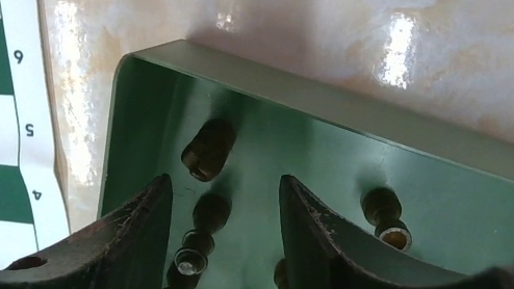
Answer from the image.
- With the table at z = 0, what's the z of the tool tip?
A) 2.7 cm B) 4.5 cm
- B)
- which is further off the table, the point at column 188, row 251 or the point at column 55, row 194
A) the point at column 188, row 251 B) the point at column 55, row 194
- A)
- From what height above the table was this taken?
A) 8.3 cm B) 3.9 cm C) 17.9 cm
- C)
